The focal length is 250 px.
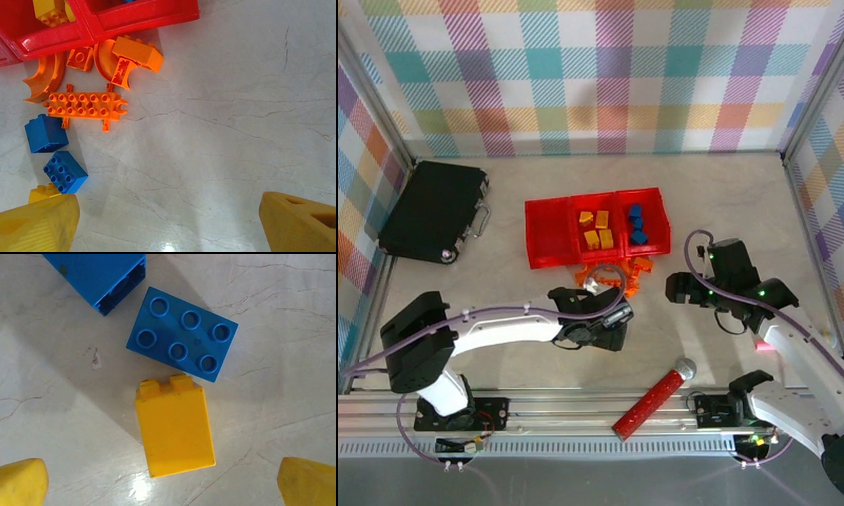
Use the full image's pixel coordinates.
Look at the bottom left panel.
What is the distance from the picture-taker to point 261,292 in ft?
0.457

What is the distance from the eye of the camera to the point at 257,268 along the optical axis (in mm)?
137

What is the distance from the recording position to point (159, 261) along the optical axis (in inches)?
5.18

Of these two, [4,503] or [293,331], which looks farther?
[293,331]

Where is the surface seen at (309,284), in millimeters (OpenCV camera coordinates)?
(81, -55, 141)

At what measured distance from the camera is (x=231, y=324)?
0.394ft

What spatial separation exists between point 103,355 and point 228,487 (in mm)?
110

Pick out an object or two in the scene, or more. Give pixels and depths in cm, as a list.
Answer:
- yellow brick [175, 428]: 11.1 cm
- flat blue brick [182, 342]: 11.8 cm

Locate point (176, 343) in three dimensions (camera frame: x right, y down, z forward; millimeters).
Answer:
(4, -17, 115)

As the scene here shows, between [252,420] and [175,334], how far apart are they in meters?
0.073

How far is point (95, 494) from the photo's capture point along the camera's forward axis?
0.144 m

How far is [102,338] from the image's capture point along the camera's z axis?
5.26 inches

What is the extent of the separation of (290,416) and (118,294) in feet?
0.403

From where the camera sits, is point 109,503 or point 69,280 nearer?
point 69,280

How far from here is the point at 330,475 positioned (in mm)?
75

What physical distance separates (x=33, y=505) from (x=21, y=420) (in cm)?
6.6

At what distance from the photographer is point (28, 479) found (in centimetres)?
8.0

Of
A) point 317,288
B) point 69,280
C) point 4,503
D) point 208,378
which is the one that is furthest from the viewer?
point 317,288
